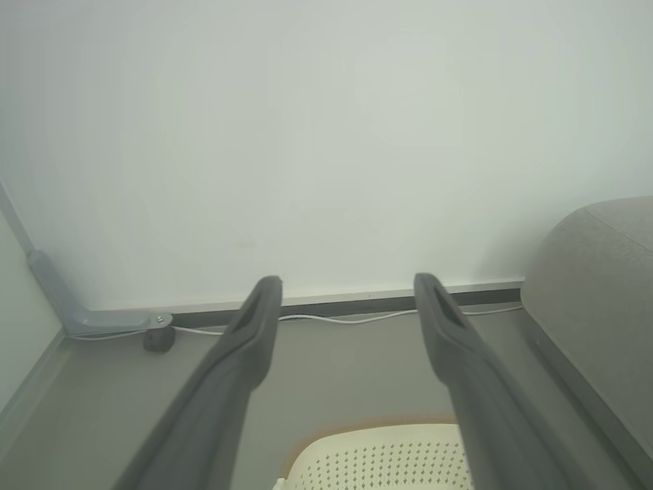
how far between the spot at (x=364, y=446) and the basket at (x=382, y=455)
around 1.5 inches

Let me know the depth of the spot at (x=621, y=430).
around 16.4 inches

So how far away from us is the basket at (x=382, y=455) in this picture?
around 16.9 inches

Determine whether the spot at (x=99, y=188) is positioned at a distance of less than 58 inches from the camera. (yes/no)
yes

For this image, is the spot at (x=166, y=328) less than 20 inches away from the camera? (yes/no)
no

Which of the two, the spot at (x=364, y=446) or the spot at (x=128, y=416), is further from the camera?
the spot at (x=128, y=416)

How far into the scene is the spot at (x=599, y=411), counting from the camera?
around 18.3 inches

